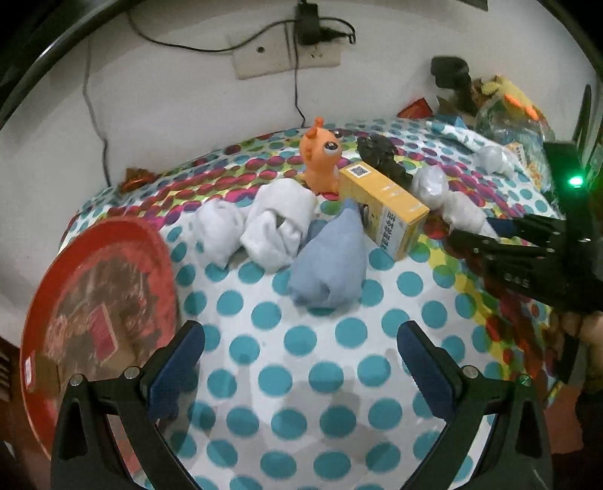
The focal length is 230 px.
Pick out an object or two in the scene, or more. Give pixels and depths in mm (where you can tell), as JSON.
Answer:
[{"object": "red tray", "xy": [94, 313]}, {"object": "blue sock", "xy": [330, 260], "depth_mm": 151}]

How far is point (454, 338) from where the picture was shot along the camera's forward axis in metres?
0.148

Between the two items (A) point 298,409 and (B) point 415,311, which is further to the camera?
(B) point 415,311

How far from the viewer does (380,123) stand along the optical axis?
371mm

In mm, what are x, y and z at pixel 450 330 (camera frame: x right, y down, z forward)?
(122, 60, 153)

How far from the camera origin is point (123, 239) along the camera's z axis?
245mm

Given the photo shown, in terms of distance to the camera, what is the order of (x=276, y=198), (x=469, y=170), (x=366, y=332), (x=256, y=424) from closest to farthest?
(x=256, y=424)
(x=366, y=332)
(x=276, y=198)
(x=469, y=170)

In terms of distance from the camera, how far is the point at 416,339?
3.33 inches

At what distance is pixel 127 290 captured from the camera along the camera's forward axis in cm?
20.5

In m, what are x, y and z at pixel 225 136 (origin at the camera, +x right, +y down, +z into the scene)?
(-0.129, -0.205, 0.347)

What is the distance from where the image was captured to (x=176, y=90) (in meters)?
0.253

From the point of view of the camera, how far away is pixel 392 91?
34.4 centimetres

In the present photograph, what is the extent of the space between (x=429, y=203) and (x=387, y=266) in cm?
7.2

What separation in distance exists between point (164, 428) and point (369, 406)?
16.0 cm

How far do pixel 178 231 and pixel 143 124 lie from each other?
221 millimetres

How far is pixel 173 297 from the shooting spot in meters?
0.154

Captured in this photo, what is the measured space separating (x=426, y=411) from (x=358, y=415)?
0.051 m

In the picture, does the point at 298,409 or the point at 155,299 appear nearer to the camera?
the point at 298,409
